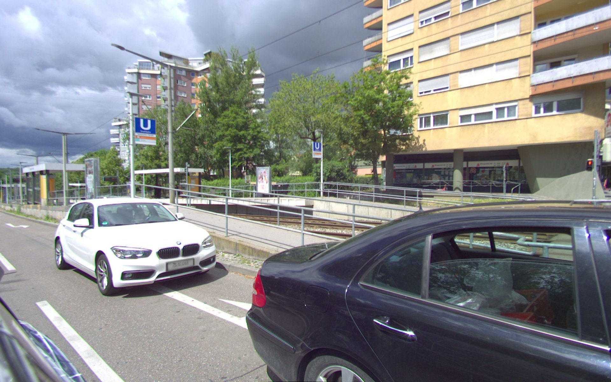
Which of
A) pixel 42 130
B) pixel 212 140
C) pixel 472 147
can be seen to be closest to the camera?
pixel 472 147

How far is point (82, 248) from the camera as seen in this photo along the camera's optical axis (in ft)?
17.0

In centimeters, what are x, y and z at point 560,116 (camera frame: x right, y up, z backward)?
(1638, 450, -2006)

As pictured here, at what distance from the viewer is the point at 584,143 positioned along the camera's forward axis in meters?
20.2

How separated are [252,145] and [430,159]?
33.5 metres

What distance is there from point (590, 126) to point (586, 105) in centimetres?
129

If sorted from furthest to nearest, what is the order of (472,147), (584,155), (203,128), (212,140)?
1. (212,140)
2. (203,128)
3. (472,147)
4. (584,155)

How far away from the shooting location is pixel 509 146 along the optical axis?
2343cm

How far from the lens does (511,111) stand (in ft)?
72.7

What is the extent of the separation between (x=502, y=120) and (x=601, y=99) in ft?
16.5

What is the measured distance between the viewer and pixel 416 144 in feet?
87.7

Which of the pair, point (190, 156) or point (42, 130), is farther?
point (190, 156)

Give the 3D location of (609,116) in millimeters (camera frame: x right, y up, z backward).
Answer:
(17929, 4168, -18439)

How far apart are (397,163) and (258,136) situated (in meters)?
27.1

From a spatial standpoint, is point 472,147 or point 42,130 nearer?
point 472,147

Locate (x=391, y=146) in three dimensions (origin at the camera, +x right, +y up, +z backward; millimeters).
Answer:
(7374, 3416, -25701)

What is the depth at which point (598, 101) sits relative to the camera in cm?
1883

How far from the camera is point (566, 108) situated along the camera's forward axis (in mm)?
24673

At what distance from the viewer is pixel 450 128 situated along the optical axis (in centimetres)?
2474

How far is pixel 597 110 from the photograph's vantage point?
1884cm

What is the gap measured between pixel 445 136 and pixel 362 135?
253 inches

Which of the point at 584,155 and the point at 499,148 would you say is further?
the point at 499,148

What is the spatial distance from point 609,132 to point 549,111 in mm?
7845
